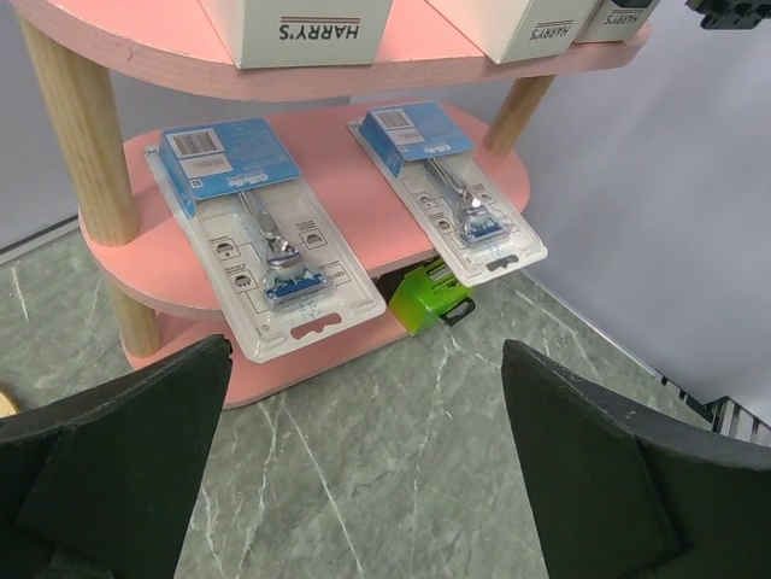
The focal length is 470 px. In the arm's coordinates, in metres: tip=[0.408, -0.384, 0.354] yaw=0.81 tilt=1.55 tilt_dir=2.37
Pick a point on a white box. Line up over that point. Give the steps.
White box: at (263, 33)
Going straight down, the gripper lands at: (270, 545)
Error right in the image ~ -0.050 m
Error up in the image ~ 0.086 m
Image right, in the arm's axes = (cos(yaw), sin(yaw)) = (cos(0.81), sin(0.81)) = (0.689, 0.724)
Image up, in the arm's axes = (-sin(yaw), cos(yaw)) = (-0.724, 0.689)
Move = error right * image right + error up * image up = -0.050 * (0.689, 0.724) + 0.086 * (-0.724, 0.689) = (-0.097, 0.023) m
Goal = tip + move = (0.408, -0.384) + (-0.097, 0.023) = (0.311, -0.361) m
Length of the move = sqrt((-0.097)**2 + 0.023**2) = 0.100 m
Already lined up (within 0.02 m)? 0.100 >= 0.02, so no
